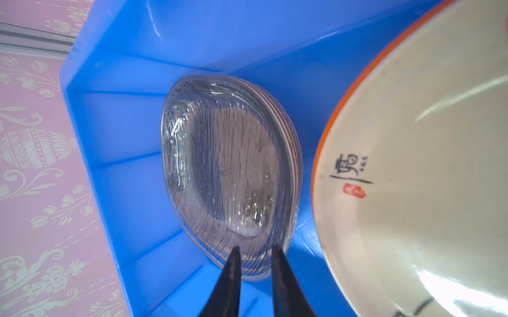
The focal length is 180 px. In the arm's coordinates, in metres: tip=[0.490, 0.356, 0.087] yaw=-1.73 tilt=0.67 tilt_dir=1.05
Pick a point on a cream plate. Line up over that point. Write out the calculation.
Cream plate: at (410, 177)
Going straight down, the gripper lands at: (286, 223)
Gap right in the picture ~ 0.058 m
Gap up in the picture ~ 0.046 m
Picture right, in the arm's axes = (cos(yaw), sin(yaw)) = (cos(-1.73), sin(-1.73)) = (-0.159, -0.987)
Picture up, in the arm's axes = (-sin(yaw), cos(yaw)) = (0.987, -0.159)
Move = gap right * picture right + gap up * picture up = 0.058 * (-0.159, -0.987) + 0.046 * (0.987, -0.159) = (0.036, -0.065) m
Target = tip + move = (0.490, 0.356) + (0.036, -0.065) = (0.526, 0.291) m
Length of the move = sqrt(0.036**2 + (-0.065)**2) = 0.074 m
Lined up to begin with (within 0.02 m)? 0.074 >= 0.02, so no
